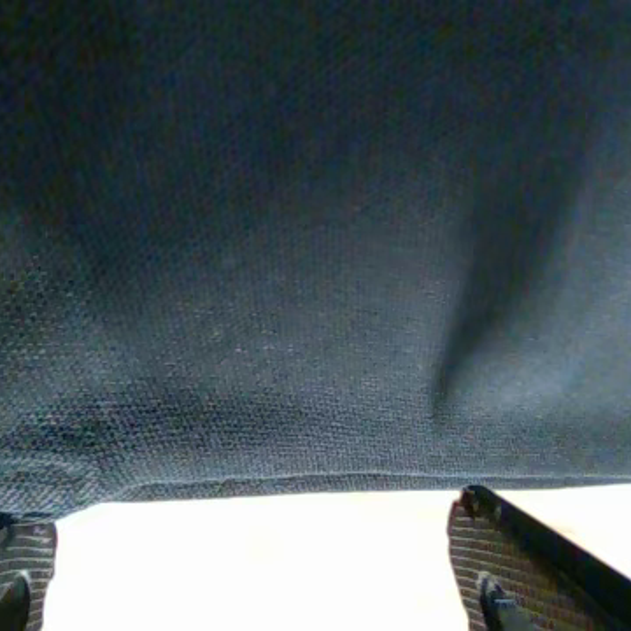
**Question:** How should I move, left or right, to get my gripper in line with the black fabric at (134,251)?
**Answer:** Left, that's it.

